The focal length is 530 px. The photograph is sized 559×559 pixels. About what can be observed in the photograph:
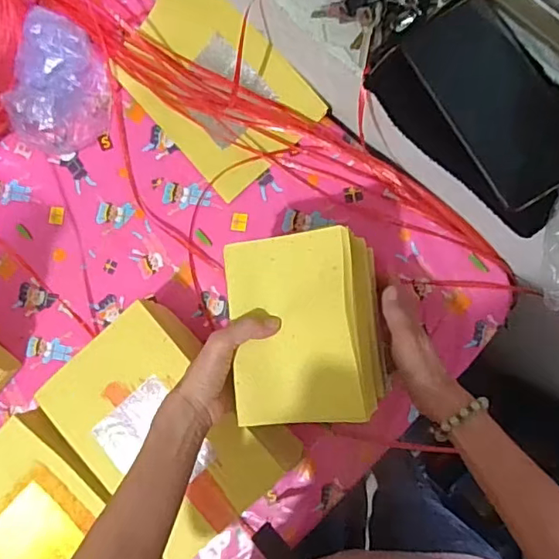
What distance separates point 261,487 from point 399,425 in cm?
16.6

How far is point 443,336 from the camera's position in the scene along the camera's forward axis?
0.581 m

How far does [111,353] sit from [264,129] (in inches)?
11.90

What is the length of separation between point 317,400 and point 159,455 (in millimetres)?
137

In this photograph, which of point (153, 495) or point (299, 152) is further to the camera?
point (299, 152)

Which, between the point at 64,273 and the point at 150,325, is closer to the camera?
the point at 150,325

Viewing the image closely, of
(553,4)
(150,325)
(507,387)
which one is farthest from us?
(507,387)

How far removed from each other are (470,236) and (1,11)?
22.27 inches

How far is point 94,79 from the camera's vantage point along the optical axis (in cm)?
62.7

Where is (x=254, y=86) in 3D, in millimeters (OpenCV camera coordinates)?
(-29, -226, 620)

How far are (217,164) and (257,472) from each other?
34.4 centimetres

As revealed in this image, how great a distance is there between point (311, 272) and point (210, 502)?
0.838 feet

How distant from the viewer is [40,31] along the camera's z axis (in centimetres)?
58.1

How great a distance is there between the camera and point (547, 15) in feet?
1.368

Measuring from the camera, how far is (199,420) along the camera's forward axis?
0.458 metres

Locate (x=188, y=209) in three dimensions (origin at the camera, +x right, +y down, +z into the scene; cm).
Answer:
(-10.8, -8.3, 62.5)

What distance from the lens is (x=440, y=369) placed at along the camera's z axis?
18.26 inches

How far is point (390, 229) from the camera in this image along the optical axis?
1.961ft

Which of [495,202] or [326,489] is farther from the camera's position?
[326,489]

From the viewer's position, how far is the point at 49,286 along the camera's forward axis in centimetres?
63.4

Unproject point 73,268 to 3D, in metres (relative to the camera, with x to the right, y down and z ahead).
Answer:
(-0.249, -0.013, 0.636)

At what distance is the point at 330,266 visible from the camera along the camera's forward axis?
44.7cm

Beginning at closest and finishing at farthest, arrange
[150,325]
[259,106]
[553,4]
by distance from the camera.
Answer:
1. [553,4]
2. [150,325]
3. [259,106]
